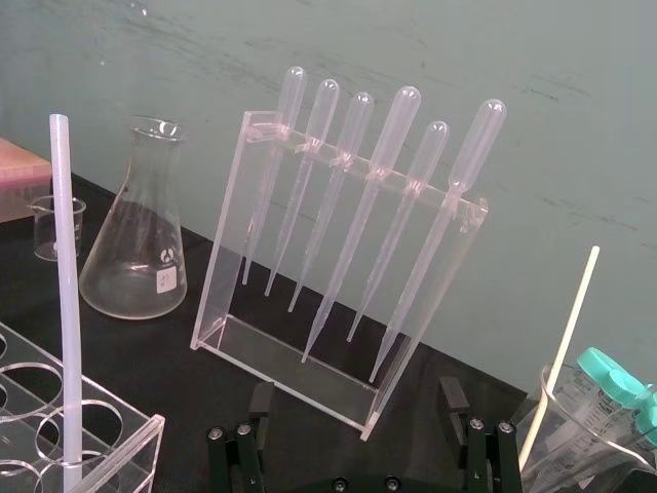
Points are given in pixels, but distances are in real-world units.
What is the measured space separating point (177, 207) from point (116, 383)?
5.45 inches

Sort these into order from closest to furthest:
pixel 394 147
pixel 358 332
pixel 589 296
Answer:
pixel 394 147 → pixel 358 332 → pixel 589 296

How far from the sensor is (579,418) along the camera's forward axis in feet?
0.857

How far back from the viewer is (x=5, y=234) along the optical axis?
369mm

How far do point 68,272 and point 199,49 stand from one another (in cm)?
63.8

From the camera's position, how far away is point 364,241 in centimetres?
66.9

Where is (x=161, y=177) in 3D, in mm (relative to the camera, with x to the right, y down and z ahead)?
(-126, -56, 298)

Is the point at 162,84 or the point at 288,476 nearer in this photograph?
the point at 288,476

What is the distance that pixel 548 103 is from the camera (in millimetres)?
545

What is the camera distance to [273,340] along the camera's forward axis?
35.0 centimetres

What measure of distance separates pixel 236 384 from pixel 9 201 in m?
0.287

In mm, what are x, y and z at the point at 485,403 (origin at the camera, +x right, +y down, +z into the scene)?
(142, 140, 375)

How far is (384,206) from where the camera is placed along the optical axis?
64.8cm

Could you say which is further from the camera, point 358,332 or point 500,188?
point 500,188

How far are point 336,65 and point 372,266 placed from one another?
1.061 feet

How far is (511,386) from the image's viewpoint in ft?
1.357

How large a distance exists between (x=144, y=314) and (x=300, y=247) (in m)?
0.392

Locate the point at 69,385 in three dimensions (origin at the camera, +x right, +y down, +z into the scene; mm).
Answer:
(-110, 56, 168)

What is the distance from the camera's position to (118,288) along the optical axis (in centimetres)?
31.1

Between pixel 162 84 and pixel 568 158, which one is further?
pixel 162 84

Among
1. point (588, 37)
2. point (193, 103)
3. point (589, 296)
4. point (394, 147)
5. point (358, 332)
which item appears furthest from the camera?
point (193, 103)

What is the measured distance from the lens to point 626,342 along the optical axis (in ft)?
1.973

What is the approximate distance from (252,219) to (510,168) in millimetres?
436
